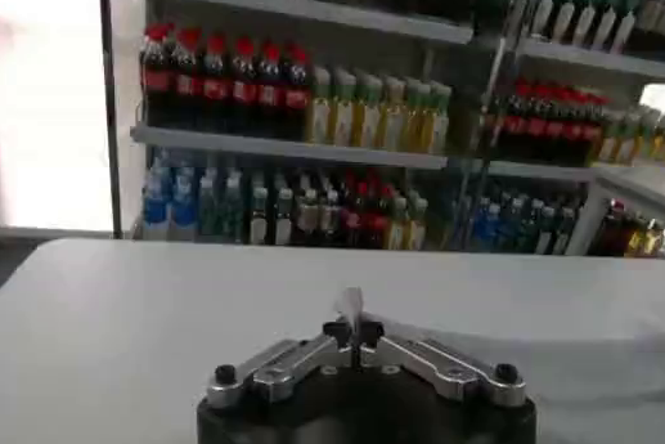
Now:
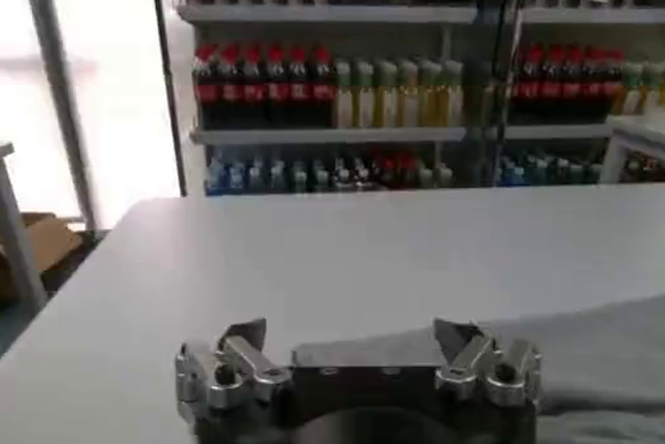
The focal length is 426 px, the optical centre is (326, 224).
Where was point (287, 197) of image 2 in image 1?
[275, 252]
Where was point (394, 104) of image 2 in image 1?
[374, 123]
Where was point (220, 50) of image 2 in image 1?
[177, 33]
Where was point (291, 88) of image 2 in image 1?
[260, 89]
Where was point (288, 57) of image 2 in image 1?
[259, 52]
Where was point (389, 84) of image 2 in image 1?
[371, 99]
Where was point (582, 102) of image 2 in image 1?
[563, 143]
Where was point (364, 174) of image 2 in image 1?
[333, 196]
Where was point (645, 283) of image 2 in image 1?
out of view
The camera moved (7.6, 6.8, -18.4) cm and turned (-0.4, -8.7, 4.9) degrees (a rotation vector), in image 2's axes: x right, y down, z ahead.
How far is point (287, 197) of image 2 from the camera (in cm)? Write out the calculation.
In image 1: (275, 252)
Lens distortion: small
Corrected for the turn = (275, 252) rotated by (0.4, 8.7, -4.9) degrees = (342, 250)
Shift in x = 342 - 287 = 55 px
Pixels from centre = 342 - 326 = 16 px
Depth = (focal length × move right - pixels from centre × move ahead) / shift = (426 × 7.6 - 16 × (-18.4)) / 55 = (3237.6 - (-294.4)) / 55 = 3532 / 55 = 64.2 cm
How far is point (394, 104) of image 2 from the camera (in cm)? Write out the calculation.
In image 1: (374, 123)
Lens distortion: small
Corrected for the turn = (374, 123) rotated by (0.4, 8.7, -4.9) degrees = (432, 110)
Shift in x = 432 - 394 = 38 px
Pixels from centre = 432 - 326 = 106 px
Depth = (focal length × move right - pixels from centre × move ahead) / shift = (426 × 7.6 - 106 × (-18.4)) / 38 = (3237.6 - (-1950.4)) / 38 = 5188 / 38 = 136.5 cm
